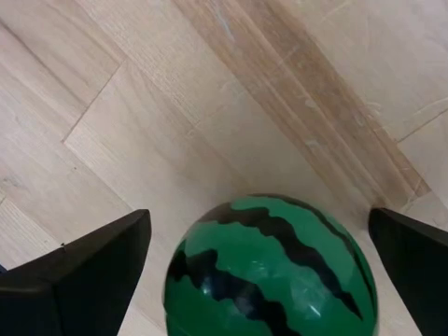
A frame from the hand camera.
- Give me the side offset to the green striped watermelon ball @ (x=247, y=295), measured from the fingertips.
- Should be 0.007 metres to the left.
